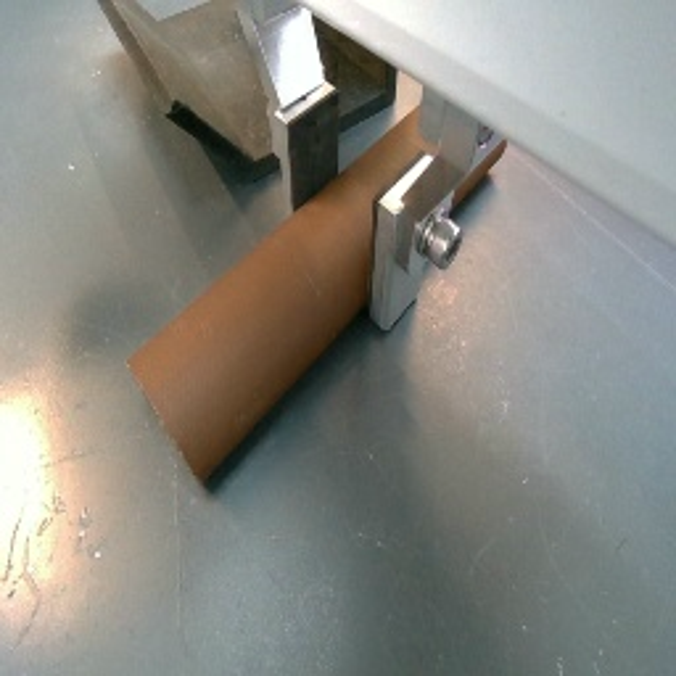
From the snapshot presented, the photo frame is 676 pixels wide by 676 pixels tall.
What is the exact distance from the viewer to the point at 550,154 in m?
0.064

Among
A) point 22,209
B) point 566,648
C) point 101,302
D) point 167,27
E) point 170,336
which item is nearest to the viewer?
point 566,648

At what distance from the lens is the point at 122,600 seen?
0.347 feet

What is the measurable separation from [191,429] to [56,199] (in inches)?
4.69

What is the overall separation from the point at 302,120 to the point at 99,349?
0.298 ft

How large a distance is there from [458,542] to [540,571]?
0.069 feet

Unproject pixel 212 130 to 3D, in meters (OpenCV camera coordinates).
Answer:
(-0.045, -0.059, 0.156)

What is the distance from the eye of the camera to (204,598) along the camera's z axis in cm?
10.6

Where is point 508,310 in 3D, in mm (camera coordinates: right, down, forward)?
(62, -7, 143)

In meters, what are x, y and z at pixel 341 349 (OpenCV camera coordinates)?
(0.004, 0.003, 0.138)

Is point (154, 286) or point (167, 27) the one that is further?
point (167, 27)

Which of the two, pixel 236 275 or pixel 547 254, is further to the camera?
pixel 547 254

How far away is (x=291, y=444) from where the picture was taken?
0.406 feet

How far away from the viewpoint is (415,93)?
0.205m

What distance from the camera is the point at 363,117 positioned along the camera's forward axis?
0.636 feet

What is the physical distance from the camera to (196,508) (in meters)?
0.116

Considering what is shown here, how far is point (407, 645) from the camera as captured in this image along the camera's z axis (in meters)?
0.100

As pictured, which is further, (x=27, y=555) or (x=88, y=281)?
(x=88, y=281)

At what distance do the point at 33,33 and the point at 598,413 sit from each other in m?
0.324

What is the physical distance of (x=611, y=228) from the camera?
159mm

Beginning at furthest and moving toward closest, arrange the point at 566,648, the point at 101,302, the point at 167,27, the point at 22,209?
the point at 167,27 → the point at 22,209 → the point at 101,302 → the point at 566,648

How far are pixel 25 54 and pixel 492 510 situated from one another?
294mm

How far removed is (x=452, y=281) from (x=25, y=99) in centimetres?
22.6
